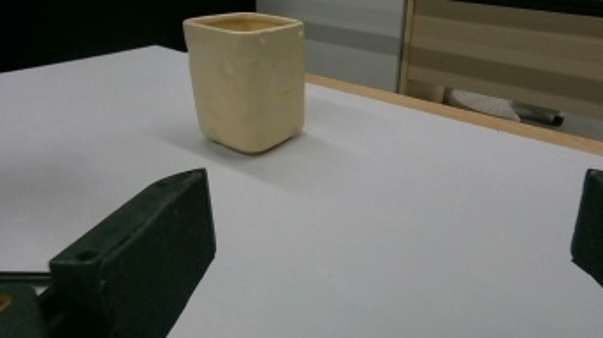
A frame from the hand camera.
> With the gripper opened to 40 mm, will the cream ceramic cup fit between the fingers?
No
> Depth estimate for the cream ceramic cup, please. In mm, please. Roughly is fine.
Roughly 292 mm
